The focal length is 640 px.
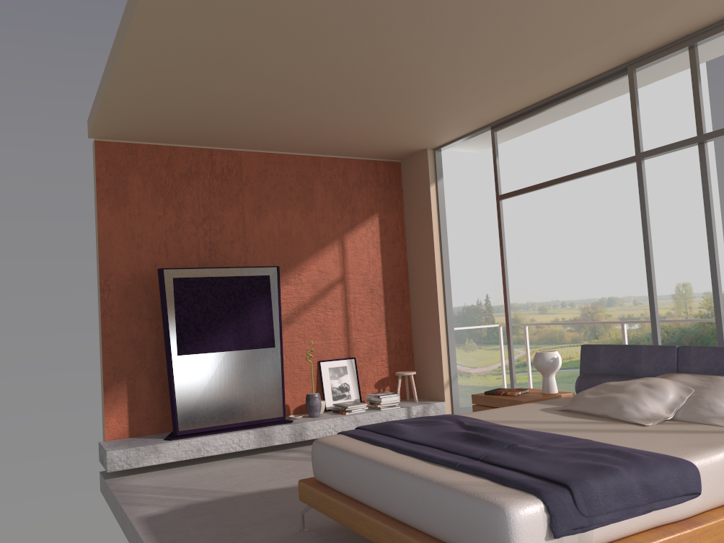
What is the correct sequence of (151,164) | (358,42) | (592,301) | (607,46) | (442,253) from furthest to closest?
(592,301) > (442,253) > (151,164) > (607,46) > (358,42)

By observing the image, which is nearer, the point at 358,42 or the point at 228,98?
the point at 358,42

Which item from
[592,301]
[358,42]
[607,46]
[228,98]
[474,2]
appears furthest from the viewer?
[592,301]

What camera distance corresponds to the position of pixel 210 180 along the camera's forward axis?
6.71 meters

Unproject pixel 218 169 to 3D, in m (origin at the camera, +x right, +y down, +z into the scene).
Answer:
(-1.52, -1.07, 6.75)

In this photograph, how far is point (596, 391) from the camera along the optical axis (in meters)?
4.16

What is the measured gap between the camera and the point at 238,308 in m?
6.30

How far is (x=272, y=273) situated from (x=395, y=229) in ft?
6.12

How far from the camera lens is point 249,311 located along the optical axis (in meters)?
6.34

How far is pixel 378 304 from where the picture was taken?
753cm

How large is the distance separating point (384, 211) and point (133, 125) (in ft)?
10.0

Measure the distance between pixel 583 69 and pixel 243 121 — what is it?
3.00 metres

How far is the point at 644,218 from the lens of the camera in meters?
4.97

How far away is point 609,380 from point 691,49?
2467 mm

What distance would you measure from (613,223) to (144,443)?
20.7 m

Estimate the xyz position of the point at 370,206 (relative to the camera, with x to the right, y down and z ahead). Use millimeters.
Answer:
(99, -771, 7601)

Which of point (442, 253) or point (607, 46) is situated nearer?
point (607, 46)

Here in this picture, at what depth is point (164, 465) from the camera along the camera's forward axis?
6.04 m

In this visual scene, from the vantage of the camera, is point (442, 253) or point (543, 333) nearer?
point (442, 253)

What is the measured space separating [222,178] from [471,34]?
10.9 ft

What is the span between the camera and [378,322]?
296 inches

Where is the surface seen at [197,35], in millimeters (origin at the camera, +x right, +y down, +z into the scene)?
(-1062, -1520, 4130)

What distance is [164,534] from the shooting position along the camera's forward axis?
4021mm
